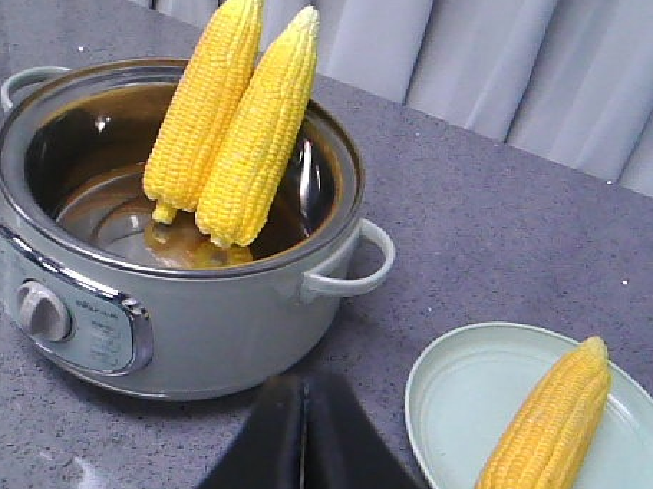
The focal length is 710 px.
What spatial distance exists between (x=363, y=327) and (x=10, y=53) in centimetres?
49.8

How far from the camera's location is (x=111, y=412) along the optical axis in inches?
18.23

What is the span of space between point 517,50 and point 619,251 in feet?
0.759

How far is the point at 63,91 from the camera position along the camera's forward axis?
49.1cm

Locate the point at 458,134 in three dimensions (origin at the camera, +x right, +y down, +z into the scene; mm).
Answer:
(151, -126, 818)

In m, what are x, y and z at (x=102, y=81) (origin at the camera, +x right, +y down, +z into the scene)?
(-0.162, -0.119, 0.512)

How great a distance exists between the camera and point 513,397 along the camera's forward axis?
20.82 inches

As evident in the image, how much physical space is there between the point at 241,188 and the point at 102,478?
206mm

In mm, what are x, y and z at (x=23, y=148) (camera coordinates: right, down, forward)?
(-191, -61, 446)

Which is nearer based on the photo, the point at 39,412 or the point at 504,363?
the point at 39,412

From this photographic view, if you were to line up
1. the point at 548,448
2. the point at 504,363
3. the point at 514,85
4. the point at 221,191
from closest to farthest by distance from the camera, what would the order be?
1. the point at 548,448
2. the point at 221,191
3. the point at 504,363
4. the point at 514,85

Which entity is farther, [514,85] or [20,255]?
[514,85]

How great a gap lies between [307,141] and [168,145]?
0.332ft

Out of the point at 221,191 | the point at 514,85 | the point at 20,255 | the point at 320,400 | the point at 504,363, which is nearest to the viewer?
the point at 320,400

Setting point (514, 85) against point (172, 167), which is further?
point (514, 85)

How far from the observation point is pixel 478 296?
61.8 centimetres

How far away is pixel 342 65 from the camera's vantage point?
2.753 ft

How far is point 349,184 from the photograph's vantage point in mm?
477

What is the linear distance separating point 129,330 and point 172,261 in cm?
14.4

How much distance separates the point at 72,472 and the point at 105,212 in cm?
19.3

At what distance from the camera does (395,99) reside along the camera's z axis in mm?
840

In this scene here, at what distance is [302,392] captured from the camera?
0.108 m

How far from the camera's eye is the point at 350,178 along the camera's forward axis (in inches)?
18.91
